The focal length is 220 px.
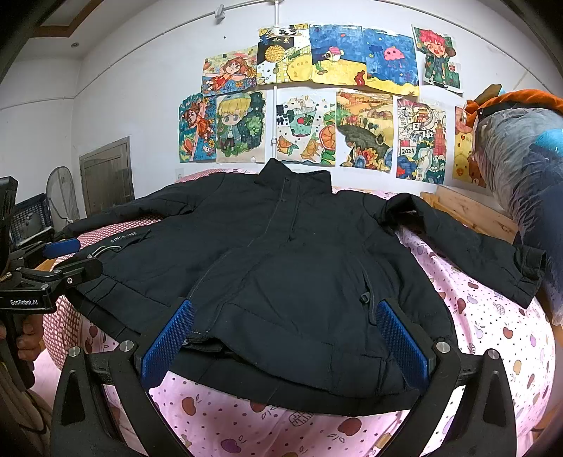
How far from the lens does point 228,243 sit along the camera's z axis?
333mm

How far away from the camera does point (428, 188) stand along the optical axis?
0.800 metres

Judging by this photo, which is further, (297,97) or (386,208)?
(297,97)

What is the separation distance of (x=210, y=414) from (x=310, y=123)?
0.969m

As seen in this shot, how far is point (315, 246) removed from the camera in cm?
34.5

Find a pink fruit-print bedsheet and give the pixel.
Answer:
(493, 316)

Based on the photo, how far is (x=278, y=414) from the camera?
142 mm

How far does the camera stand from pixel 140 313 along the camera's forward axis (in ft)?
0.573

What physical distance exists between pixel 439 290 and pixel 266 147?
2.892ft

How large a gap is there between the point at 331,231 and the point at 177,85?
117.0cm

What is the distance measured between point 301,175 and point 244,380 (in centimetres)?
63.3

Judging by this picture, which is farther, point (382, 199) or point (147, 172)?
point (147, 172)

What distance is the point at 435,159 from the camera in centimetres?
74.3

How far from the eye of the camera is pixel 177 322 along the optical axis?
8.9 centimetres

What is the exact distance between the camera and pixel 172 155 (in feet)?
3.453

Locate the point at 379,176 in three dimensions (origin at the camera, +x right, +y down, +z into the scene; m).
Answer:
(0.414, -0.264, 0.847)

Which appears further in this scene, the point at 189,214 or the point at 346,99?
the point at 346,99

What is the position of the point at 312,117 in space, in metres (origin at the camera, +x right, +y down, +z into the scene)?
(0.128, -0.514, 0.824)
